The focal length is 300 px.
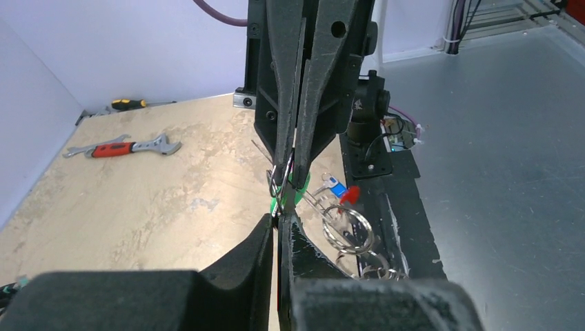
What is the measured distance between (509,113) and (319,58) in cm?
56.7

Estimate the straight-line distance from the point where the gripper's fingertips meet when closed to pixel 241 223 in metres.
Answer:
0.38

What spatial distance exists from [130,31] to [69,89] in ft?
0.98

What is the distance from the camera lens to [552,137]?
49.8 cm

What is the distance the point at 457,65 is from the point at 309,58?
667 millimetres

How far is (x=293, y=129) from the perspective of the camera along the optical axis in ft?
0.43

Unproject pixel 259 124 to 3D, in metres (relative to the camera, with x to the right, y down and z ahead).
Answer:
(-0.023, -0.027, 0.182)

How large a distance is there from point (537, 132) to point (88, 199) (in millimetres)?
873

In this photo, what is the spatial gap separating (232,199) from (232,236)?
7.8cm

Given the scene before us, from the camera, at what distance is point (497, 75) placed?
62.9cm

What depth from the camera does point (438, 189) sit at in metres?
0.47

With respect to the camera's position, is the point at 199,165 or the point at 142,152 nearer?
the point at 199,165

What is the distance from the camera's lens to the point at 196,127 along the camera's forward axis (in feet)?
2.33

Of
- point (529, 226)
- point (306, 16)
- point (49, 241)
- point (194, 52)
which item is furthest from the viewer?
point (194, 52)

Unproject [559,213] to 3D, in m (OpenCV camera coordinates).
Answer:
(0.370, 0.064, 0.414)

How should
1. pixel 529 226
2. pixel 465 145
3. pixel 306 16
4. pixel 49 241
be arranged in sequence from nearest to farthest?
pixel 306 16 → pixel 529 226 → pixel 465 145 → pixel 49 241

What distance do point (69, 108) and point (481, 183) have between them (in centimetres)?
102.7

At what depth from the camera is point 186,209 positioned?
0.55 meters

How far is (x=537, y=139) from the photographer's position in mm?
502

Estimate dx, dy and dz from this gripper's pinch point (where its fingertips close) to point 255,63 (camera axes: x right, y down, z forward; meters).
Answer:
(-0.019, -0.093, 0.045)

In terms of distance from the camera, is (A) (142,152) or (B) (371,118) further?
(A) (142,152)

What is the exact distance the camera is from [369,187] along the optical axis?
0.50m

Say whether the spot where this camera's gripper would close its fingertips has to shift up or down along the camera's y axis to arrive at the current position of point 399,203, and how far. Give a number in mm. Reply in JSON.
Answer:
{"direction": "down", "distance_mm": 31}

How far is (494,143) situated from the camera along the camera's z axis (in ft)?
1.68

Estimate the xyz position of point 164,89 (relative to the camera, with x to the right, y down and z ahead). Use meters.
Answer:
(-0.374, -0.222, 0.830)

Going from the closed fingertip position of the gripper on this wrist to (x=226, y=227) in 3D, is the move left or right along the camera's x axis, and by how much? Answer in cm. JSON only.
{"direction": "left", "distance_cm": 11.3}

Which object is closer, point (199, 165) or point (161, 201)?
point (161, 201)
